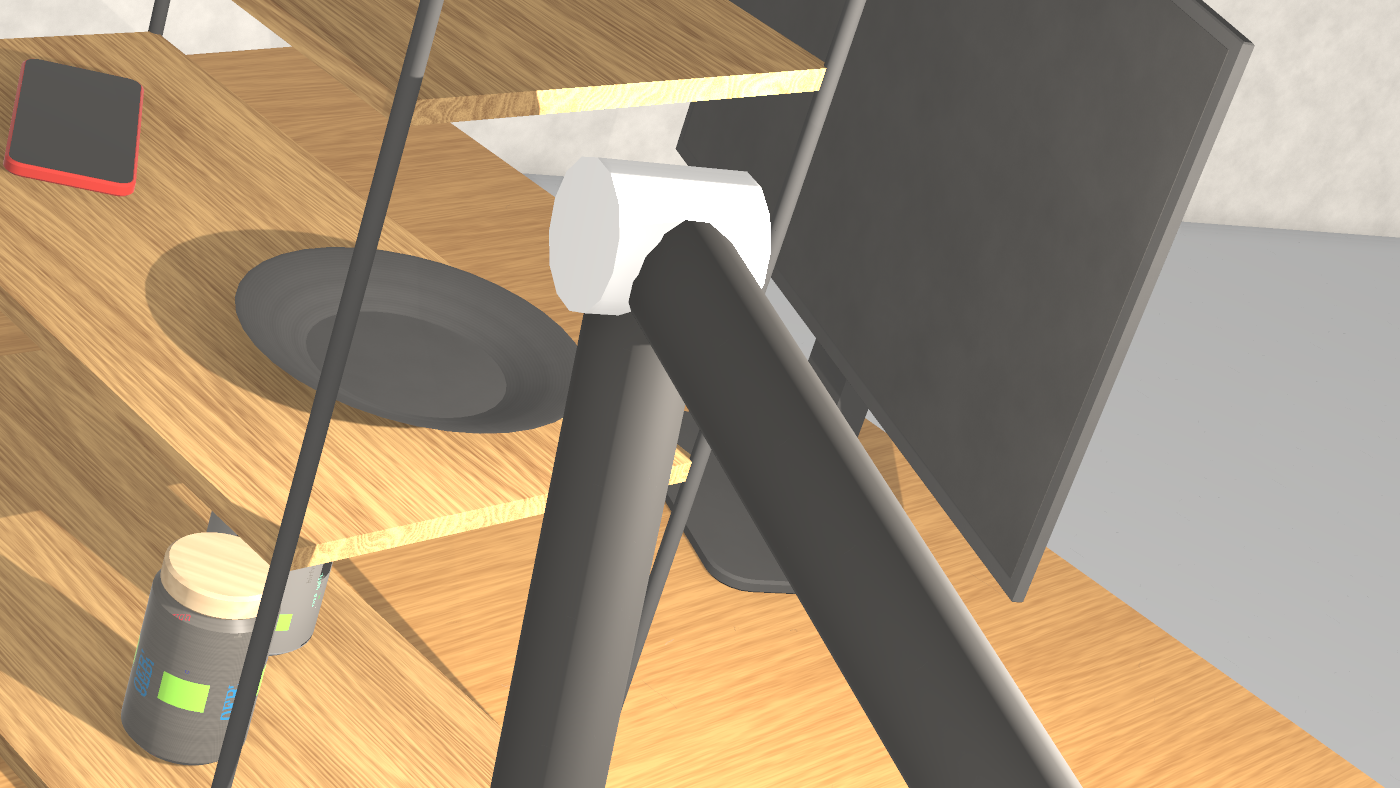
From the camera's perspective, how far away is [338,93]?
2.350m

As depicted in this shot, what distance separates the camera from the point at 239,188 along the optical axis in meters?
1.567

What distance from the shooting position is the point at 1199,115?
4.957 feet

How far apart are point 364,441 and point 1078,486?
2940mm

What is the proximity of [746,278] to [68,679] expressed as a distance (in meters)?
0.579

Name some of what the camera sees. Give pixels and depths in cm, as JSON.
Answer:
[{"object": "jar", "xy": [194, 647], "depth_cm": 142.8}, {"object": "plate", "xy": [413, 340], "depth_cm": 145.9}]

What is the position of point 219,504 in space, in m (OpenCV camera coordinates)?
(-0.224, 0.052, 1.282)

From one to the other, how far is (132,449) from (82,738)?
30.7 centimetres

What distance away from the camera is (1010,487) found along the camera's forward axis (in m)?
1.654

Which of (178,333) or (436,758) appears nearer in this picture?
(178,333)

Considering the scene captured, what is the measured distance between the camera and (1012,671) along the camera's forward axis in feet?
6.029

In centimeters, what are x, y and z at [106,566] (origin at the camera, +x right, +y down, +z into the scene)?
(-34.8, 10.1, 161.0)

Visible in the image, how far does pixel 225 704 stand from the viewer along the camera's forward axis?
1.451 metres

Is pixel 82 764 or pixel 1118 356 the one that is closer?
pixel 82 764

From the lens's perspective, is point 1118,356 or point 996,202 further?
point 996,202

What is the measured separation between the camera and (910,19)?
1.802 meters

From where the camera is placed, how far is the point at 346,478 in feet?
4.343

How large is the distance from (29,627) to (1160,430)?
314.3 cm
